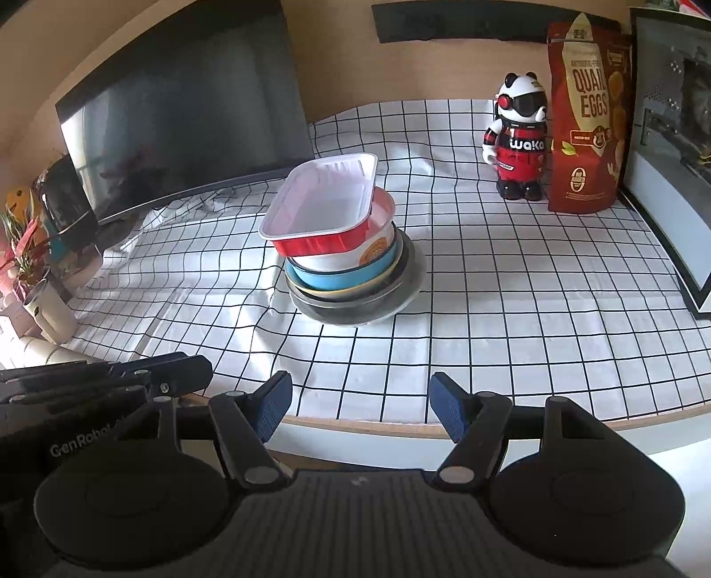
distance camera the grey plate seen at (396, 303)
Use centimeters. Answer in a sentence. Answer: In this image, the depth of the grey plate seen at (396, 303) is roughly 39.3 cm.
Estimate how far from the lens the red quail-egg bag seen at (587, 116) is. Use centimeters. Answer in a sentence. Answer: The distance from the camera to the red quail-egg bag seen at (587, 116) is 37.4 cm.
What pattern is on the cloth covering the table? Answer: A black grid on white
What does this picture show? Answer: A gripper faces a table covered with a checked cloth, which holds a stack of bowls and a tray, a panda figure, a red snack bag and dark screen-like panels.
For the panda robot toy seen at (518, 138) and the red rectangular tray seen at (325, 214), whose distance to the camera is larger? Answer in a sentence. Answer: Out of the panda robot toy seen at (518, 138) and the red rectangular tray seen at (325, 214), the one further from the camera is the panda robot toy.
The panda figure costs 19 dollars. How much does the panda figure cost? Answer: 19 dollars
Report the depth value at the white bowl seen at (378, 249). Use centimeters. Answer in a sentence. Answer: In camera coordinates, the white bowl seen at (378, 249) has a depth of 37.3 cm.
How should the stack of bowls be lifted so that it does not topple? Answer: Support it from the bottom, keeping it level
